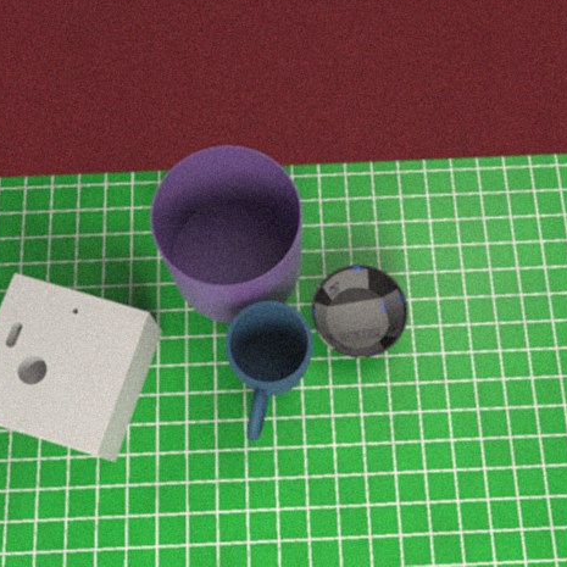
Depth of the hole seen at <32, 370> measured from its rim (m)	0.020
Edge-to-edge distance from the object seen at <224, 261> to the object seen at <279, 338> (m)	0.007
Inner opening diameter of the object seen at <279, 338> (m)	0.064
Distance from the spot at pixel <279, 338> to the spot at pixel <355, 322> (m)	0.071
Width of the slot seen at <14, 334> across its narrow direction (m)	0.009
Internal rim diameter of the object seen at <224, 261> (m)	0.120
